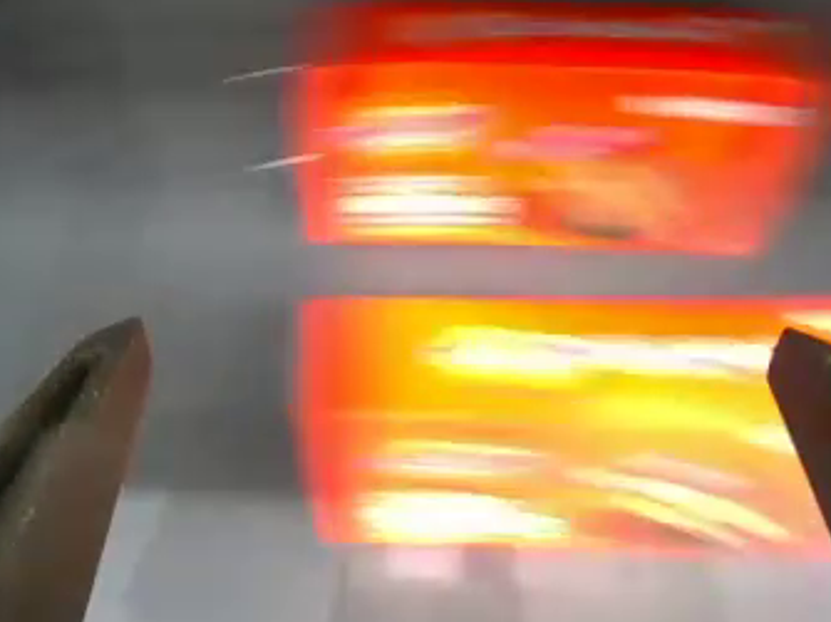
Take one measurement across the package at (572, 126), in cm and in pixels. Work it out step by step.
Actual size ≈ 24.5 cm
Edge pixels: (293, 118), (824, 135)
Size in pixels = √((824 − 293)² + (135 − 118)²) = 531 px
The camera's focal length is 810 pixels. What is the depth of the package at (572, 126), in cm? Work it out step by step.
Depth = focal length × actual size ÷ size in pixels = 810 × 24.5 ÷ 531 = 37.4 cm
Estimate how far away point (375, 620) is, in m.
0.303
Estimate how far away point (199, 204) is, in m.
0.369
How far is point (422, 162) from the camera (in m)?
0.356
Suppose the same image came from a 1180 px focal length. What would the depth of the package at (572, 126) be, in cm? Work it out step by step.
Depth = focal length × actual size ÷ size in pixels = 1180 × 24.5 ÷ 531 = 54.4 cm
